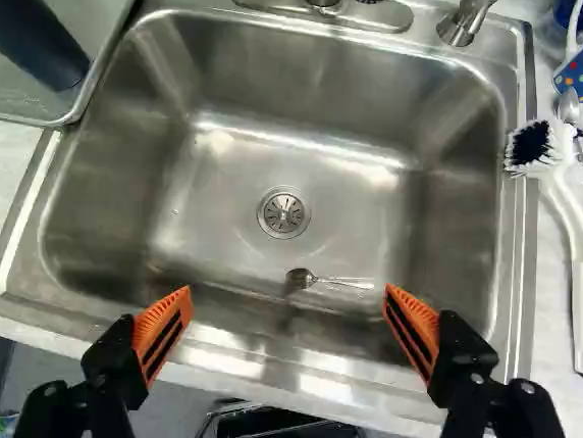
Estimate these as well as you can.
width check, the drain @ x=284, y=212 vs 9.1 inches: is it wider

no

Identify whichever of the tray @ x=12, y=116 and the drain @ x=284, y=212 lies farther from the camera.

the drain

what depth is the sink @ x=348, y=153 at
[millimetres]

510 millimetres

